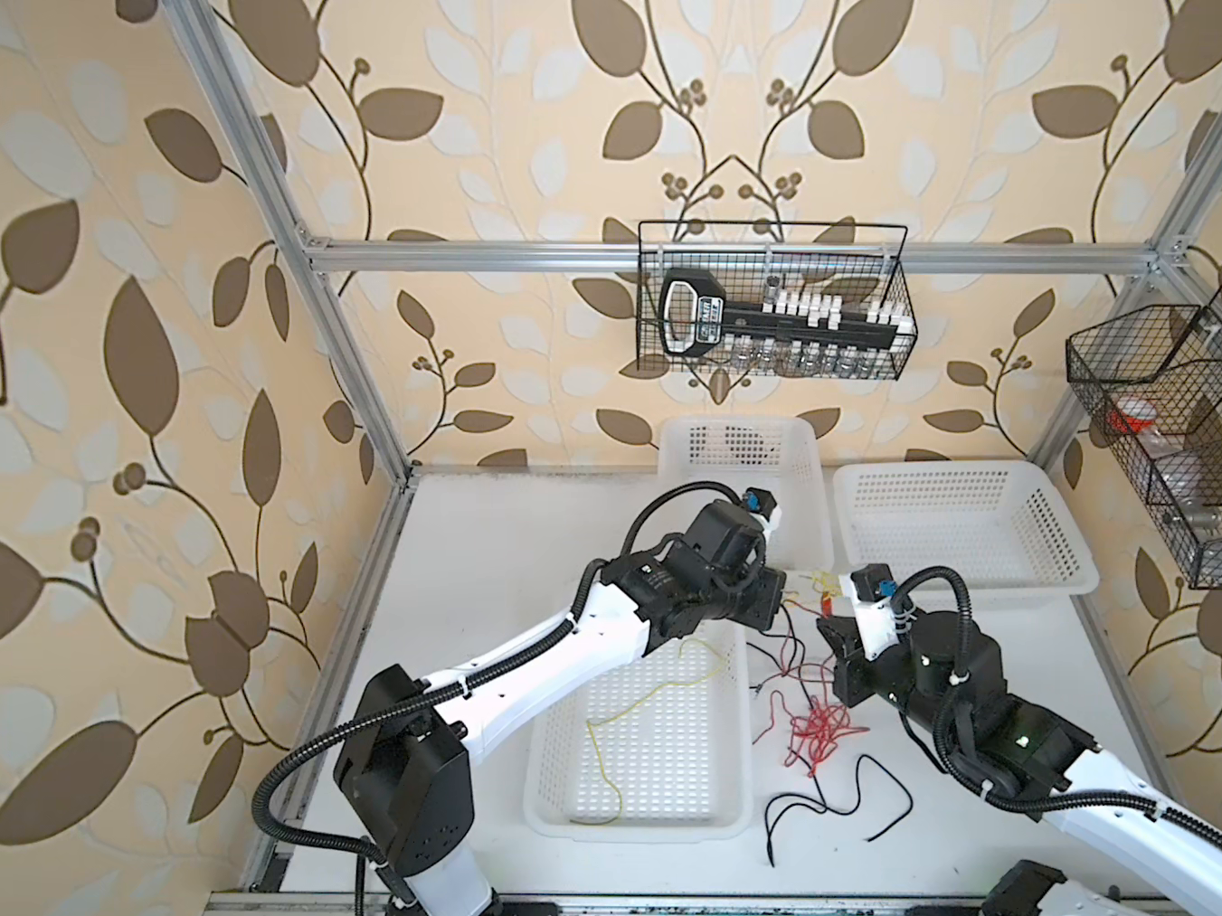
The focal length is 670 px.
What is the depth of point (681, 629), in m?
0.591
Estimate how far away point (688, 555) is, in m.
0.618
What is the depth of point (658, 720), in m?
0.923
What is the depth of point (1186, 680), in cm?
89.8
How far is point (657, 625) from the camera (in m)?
0.557
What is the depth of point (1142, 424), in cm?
82.4
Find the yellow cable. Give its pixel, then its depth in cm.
(705, 677), 94.9 cm
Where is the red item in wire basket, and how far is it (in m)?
(1136, 425), 0.825 m
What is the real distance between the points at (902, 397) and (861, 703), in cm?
63.7
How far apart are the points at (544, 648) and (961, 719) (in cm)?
35.1
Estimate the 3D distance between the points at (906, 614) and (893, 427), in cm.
63.7
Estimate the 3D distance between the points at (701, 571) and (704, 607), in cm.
3.3
